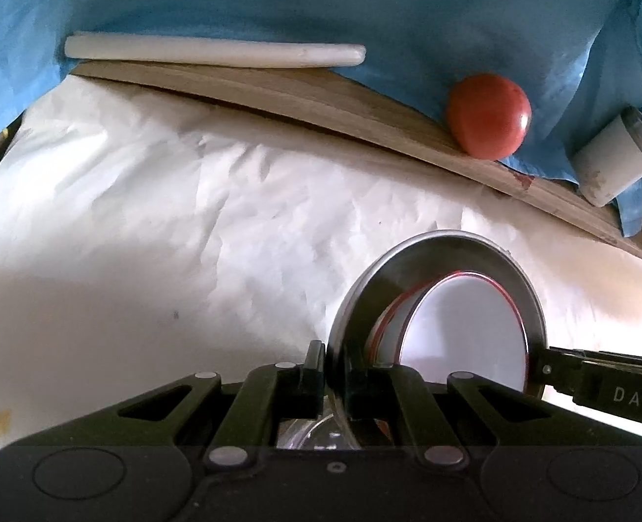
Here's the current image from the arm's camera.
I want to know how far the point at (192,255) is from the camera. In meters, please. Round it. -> 0.23m
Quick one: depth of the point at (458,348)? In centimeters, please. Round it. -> 15cm
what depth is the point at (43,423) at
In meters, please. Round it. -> 0.15m
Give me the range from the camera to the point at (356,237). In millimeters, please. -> 272mm
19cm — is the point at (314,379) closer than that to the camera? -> Yes
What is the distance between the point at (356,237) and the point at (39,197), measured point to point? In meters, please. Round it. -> 0.24m
